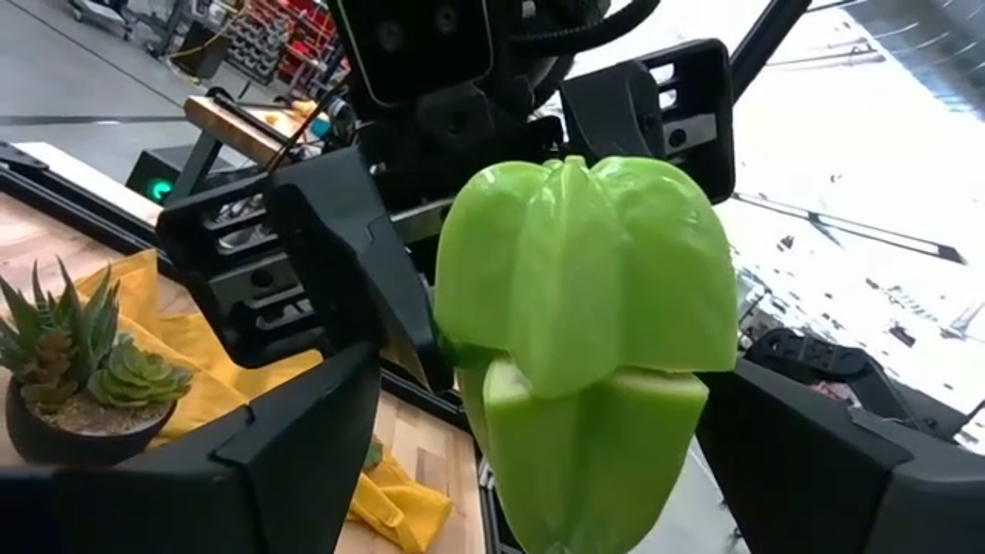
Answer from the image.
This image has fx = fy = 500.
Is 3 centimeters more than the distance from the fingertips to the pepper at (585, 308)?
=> No
